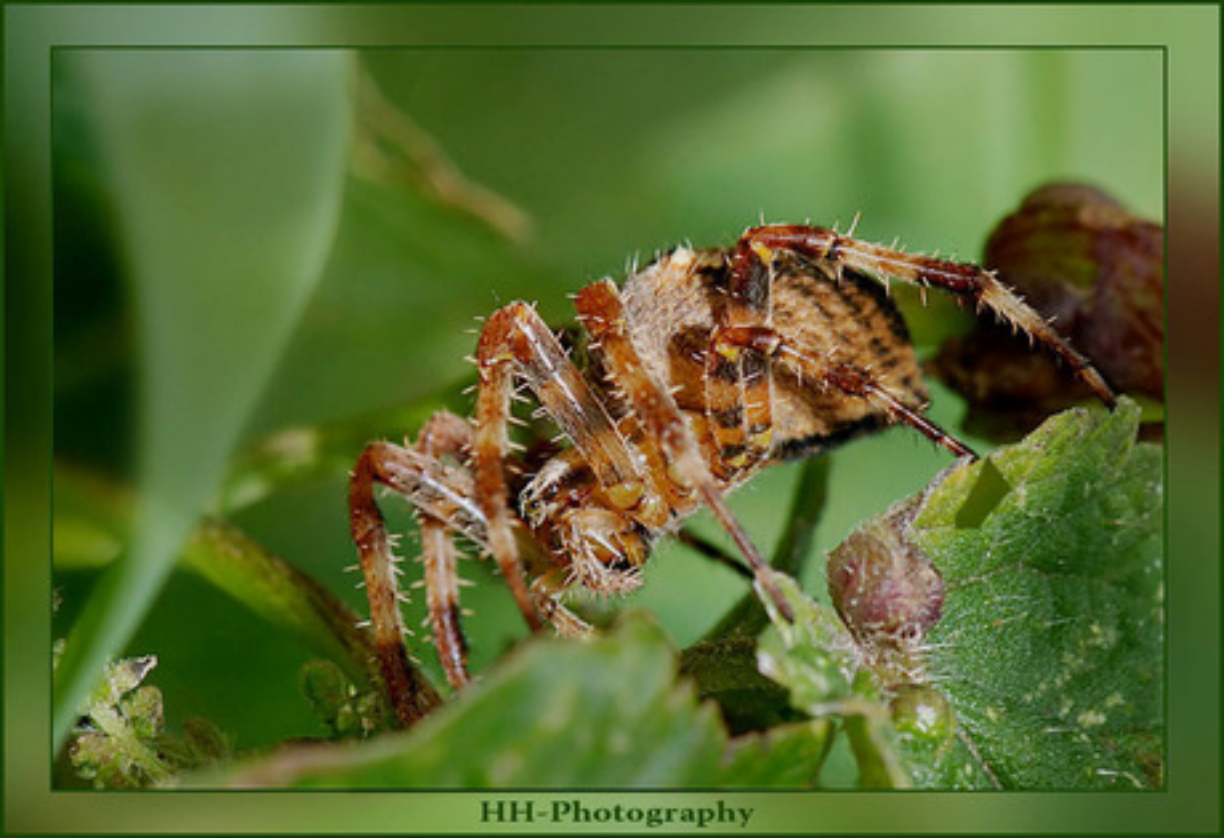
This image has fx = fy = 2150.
the dried plant bud at [1078, 299] observed depth (millimetres) = 71
lens-to-brown spider at [658, 419] distance (millimetres) = 62
